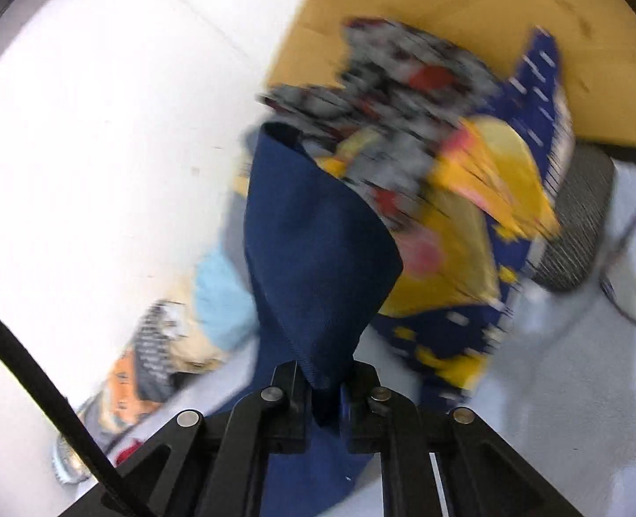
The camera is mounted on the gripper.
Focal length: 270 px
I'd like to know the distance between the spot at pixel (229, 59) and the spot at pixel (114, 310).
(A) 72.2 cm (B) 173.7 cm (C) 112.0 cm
C
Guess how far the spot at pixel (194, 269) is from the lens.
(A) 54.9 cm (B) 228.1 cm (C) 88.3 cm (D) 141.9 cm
A
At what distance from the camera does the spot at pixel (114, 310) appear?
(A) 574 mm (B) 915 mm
B
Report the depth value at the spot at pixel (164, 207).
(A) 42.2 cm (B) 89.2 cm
B
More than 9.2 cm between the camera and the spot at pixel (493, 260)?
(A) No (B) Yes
B
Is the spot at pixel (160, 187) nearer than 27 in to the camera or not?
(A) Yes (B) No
B
